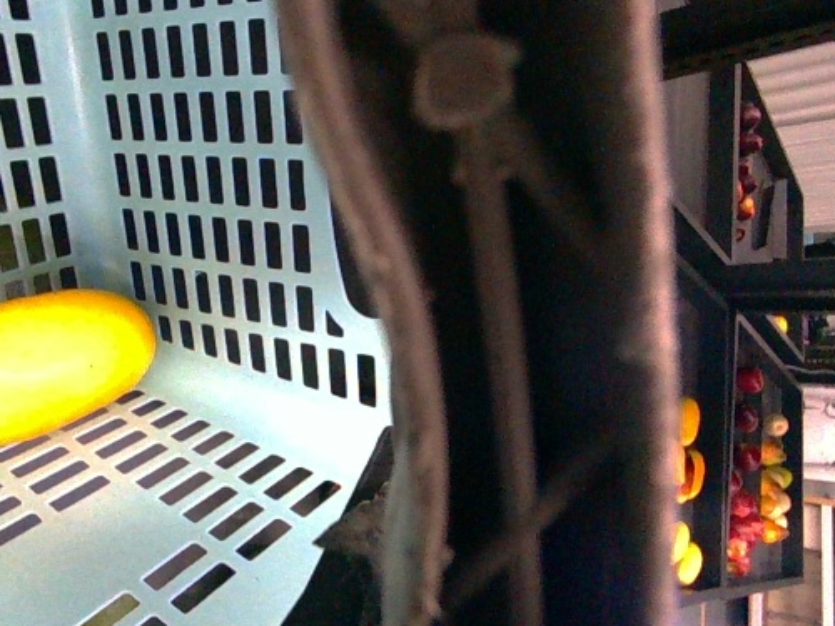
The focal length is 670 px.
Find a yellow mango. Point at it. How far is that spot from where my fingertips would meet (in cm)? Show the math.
Where the fingertips would meet: pixel (424, 449), depth ≈ 10.2 cm
Yellow mango: pixel (24, 366), depth ≈ 27.8 cm
Forward = object depth - fingertip depth = 27.8 - 10.2 = 17.6 cm
Right of the fingertips ≈ -15.2 cm
Down from the fingertips ≈ 0.3 cm
Total distance = √(forward² + right² + down²) = √(17.6² + (-15.2)² + 0.3²) = 23.3 cm
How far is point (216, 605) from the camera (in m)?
0.218
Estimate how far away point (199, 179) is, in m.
0.291
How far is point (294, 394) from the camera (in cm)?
29.9
